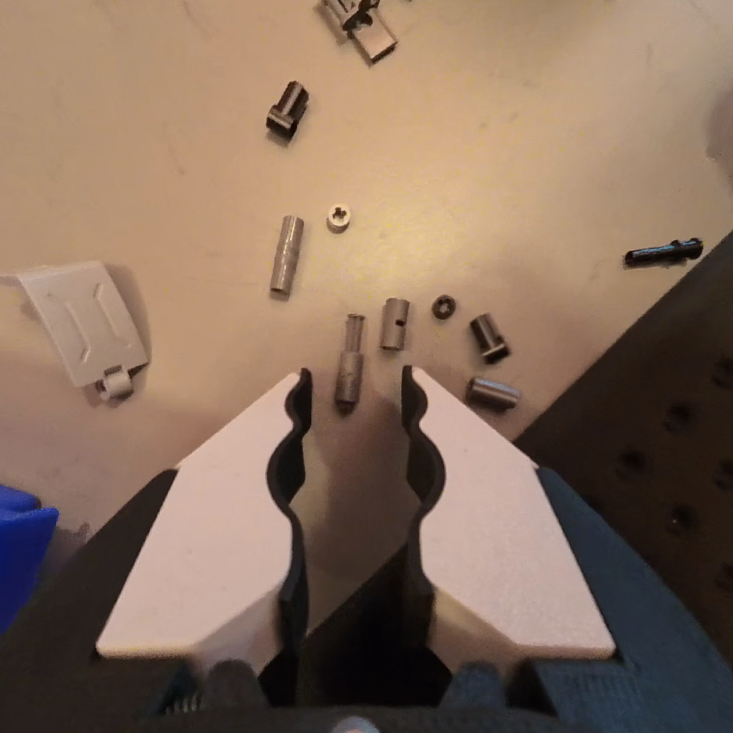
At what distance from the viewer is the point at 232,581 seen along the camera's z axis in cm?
6.7

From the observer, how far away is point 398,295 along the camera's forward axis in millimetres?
165

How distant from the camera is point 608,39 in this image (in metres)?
0.182

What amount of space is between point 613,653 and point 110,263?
16.7cm

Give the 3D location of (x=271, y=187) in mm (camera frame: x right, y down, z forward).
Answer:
(-32, -57, 164)

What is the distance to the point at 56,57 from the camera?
6.37 inches

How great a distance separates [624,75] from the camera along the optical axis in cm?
18.1

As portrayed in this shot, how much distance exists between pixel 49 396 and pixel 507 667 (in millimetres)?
154

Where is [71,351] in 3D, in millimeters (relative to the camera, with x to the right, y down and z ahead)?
(-84, -3, 133)

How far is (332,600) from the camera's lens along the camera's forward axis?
149mm

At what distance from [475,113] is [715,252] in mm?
97

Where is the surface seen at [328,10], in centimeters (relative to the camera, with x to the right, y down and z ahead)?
(-1.3, -11.7, 17.3)

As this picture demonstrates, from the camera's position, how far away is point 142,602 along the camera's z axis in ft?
0.208

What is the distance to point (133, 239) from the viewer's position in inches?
6.20

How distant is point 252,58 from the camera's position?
0.169 m
